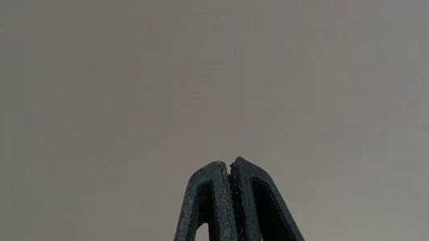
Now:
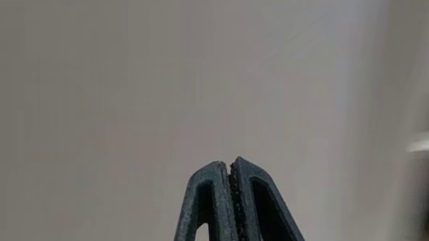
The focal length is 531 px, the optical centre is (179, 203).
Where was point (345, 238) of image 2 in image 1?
out of view
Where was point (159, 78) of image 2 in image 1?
out of view
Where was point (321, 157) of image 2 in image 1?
out of view
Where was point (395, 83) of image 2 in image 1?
out of view
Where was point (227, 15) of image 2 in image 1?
out of view
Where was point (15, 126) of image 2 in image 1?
out of view
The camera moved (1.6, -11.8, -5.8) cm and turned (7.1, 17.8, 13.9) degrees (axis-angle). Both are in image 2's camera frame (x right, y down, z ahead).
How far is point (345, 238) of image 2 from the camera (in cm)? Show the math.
In image 1: out of view, so can't triangulate
Estimated depth: about 76.3 cm
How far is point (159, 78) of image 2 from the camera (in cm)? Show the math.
In image 1: out of view, so can't triangulate
Estimated depth: about 54.5 cm
